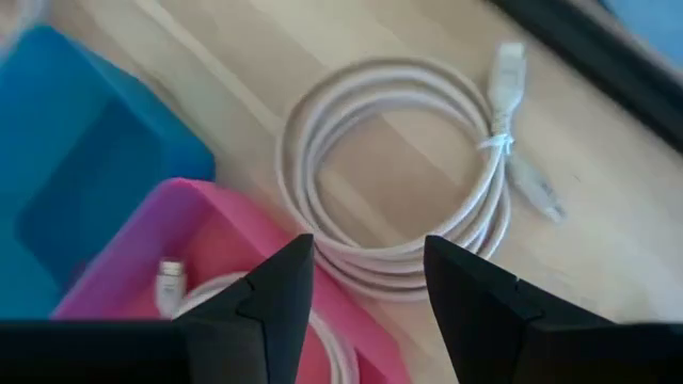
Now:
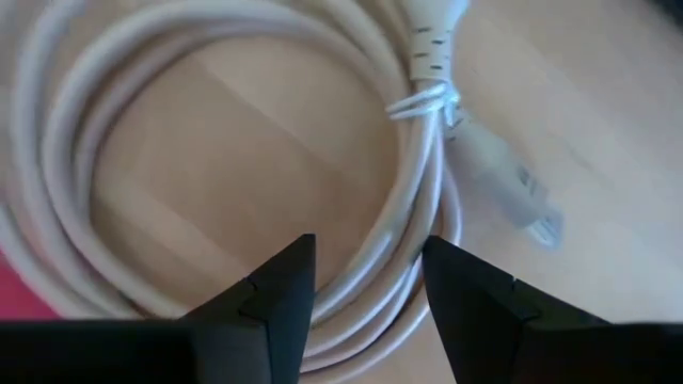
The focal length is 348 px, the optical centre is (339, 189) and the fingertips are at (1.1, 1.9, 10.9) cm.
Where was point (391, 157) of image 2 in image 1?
[474, 171]
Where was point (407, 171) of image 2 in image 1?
[482, 178]
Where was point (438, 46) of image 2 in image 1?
[505, 117]
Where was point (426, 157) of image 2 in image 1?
[493, 172]
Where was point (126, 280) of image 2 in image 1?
[332, 225]
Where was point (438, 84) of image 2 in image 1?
[503, 133]
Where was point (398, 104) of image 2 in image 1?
[482, 142]
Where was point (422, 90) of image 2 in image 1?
[495, 135]
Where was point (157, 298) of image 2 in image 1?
[346, 237]
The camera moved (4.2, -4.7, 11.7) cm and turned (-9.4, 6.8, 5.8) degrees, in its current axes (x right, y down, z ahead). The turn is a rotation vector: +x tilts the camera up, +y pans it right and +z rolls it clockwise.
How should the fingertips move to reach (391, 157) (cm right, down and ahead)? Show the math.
Same point in image 1: (474, 171)
Lens distortion: small
Corrected for the turn = (474, 171) rotated by (9.4, -6.8, -5.8) degrees = (426, 103)
Parallax in y = 103 - 157 = -54 px
Pixels from centre = 103 - 189 = -86 px
Depth = (focal length * move down - pixels from centre * move ahead) / parallax = (348 * (-4.7) - (-86) * 11.7) / (-54) = (-1635.6 - (-1006.2)) / (-54) = -629.4 / (-54) = 11.7 cm
Right of the camera = (x - centre x) * depth / focal length = (391 - 339) * 11.7 / 348 = 1.7 cm
Down from the camera = (y - centre y) * depth / focal length = (157 - 189) * 11.7 / 348 = -1.1 cm
Offset = (right, down, depth) - fingertips = (1.7, -1.1, 11.7) - (1.1, 1.9, 10.9) = (0.6, -3.0, 0.8) cm
Between the fingers? no
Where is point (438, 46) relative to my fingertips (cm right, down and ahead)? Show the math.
Same point in image 1: (505, 117)
Lens distortion: small, but the point shifts too little to triangulate reliably
Estimated depth: about 10.1 cm
Right of the camera = (x - centre x) * depth / focal length = (438 - 339) * 10.1 / 348 = 2.9 cm
Down from the camera = (y - centre y) * depth / focal length = (46 - 189) * 10.1 / 348 = -4.2 cm
Offset = (right, down, depth) - fingertips = (2.9, -4.2, 10.1) - (1.1, 1.9, 10.9) = (1.8, -6.1, -0.8) cm
Between the fingers? no
